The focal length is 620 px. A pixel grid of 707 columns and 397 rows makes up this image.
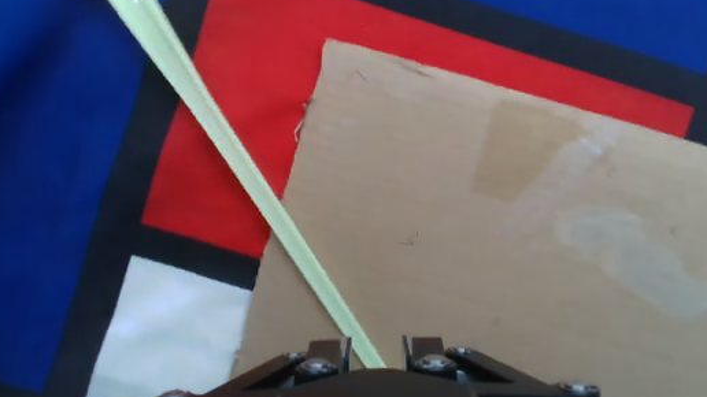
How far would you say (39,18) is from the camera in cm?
37.4

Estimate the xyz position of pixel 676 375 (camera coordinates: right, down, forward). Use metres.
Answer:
(0.195, 0.107, 0.370)

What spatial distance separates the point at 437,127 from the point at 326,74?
7.4cm

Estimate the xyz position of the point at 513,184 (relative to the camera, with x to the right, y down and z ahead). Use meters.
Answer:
(0.096, -0.009, 0.367)

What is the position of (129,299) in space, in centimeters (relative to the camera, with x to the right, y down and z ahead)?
(-13.6, 6.1, 39.0)

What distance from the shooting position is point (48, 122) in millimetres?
383

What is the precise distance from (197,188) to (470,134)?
168 mm

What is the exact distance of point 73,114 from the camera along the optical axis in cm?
38.3

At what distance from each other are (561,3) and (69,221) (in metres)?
0.324

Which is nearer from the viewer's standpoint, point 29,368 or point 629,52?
point 629,52

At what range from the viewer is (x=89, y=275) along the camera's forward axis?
39.0 cm

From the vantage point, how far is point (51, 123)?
1.258 ft

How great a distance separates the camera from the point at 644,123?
362 mm

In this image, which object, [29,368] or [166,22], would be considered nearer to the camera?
[166,22]

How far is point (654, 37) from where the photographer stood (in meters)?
0.359

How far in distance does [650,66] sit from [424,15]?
13.8 cm

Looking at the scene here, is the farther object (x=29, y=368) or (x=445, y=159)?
(x=29, y=368)

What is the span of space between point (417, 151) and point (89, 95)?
0.656 ft

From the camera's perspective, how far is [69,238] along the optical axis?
0.388 metres

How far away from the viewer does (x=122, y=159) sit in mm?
383

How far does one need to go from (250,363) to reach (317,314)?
5.1 centimetres
